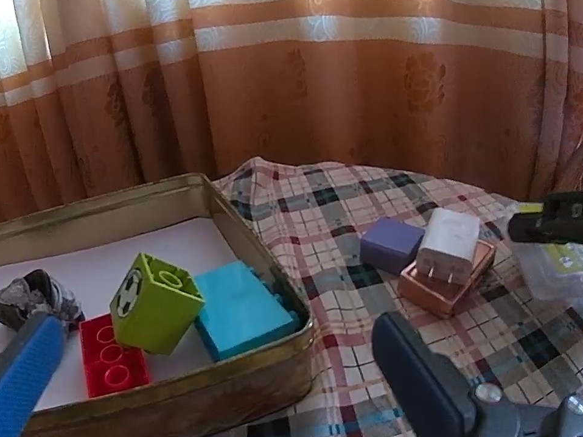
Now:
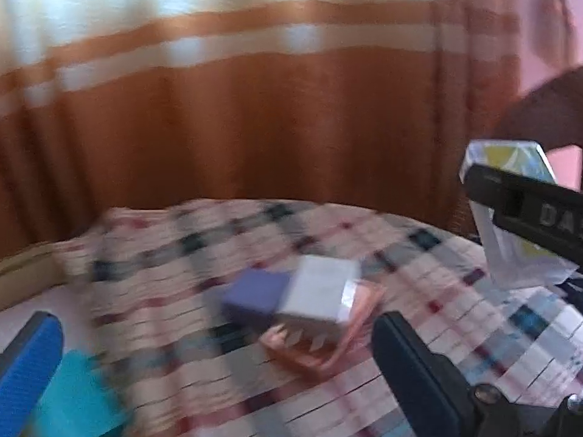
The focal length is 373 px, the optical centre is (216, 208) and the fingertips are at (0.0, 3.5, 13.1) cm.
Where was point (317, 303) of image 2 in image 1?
[452, 246]
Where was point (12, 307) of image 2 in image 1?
[141, 235]
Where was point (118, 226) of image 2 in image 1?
[254, 173]
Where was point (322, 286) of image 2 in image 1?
[454, 234]
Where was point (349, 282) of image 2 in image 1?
[476, 235]
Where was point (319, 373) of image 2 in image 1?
[446, 309]
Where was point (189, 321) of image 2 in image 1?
[326, 259]
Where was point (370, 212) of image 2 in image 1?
[482, 191]
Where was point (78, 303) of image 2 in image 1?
[221, 232]
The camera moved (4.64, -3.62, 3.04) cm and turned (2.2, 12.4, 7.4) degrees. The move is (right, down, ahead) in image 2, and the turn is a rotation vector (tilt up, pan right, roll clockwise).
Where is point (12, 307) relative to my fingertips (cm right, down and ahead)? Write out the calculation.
Same point in image 1: (141, 235)
Lens distortion: too large to triangulate
Estimated depth: about 26.7 cm
Right of the camera: about -16.8 cm
Down from the camera: about 8.1 cm
Offset = (right, down, depth) - fingertips = (-16.8, 8.1, 26.7) - (0.0, 3.5, 13.1) = (-16.8, 4.6, 13.6) cm
If I closed now, would that point be between the fingertips? no
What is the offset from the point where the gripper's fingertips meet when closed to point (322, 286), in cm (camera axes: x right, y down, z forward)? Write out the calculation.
Same point in image 1: (454, 234)
Lens distortion: too large to triangulate
Estimated depth: about 19.8 cm
Right of the camera: about 5.9 cm
Down from the camera: about 4.3 cm
Offset = (right, down, depth) - fingertips = (5.9, 4.3, 19.8) - (0.0, 3.5, 13.1) = (5.9, 0.8, 6.7) cm
If I closed now, would that point be between the fingertips? no
